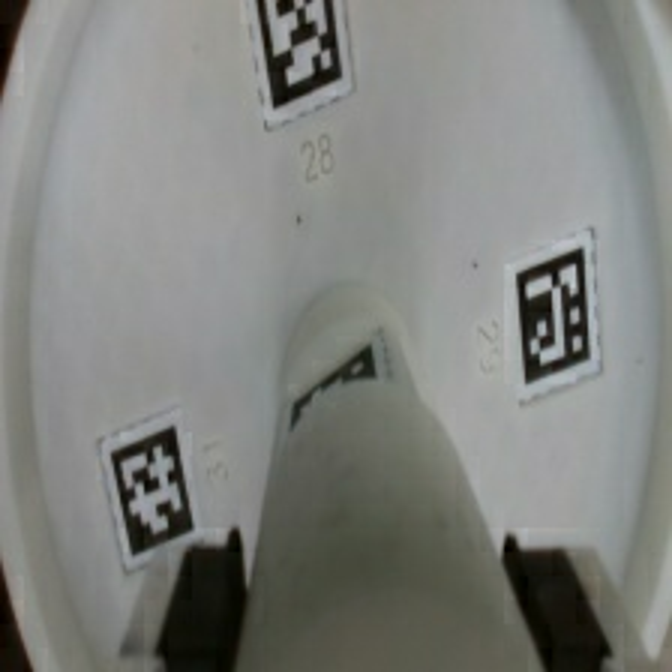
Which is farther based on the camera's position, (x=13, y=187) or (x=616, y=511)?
(x=616, y=511)

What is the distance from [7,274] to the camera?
4.90 inches

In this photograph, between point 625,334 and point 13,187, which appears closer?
point 13,187

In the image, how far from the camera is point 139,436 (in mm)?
143

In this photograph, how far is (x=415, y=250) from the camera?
0.139m

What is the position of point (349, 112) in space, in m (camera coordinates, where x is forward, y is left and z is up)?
(0.133, -0.002, 0.034)

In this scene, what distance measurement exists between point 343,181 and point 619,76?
0.256ft

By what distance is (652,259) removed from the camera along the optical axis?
0.139 meters

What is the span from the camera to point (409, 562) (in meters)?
0.060

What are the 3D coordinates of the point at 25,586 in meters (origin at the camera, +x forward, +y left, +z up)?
(0.134, 0.089, -0.041)

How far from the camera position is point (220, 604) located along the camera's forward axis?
7.5cm

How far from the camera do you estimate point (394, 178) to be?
0.136 meters

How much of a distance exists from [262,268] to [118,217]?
0.134 ft

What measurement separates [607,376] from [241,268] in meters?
0.113

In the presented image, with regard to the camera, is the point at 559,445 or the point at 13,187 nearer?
the point at 13,187

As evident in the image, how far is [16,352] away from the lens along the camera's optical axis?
0.131 metres

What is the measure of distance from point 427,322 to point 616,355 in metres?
0.058

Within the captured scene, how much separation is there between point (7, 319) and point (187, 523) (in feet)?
0.191

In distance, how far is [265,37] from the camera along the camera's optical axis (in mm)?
129

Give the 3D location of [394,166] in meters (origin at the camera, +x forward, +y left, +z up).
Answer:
(0.135, -0.015, 0.026)

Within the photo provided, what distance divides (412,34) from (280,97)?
0.038m
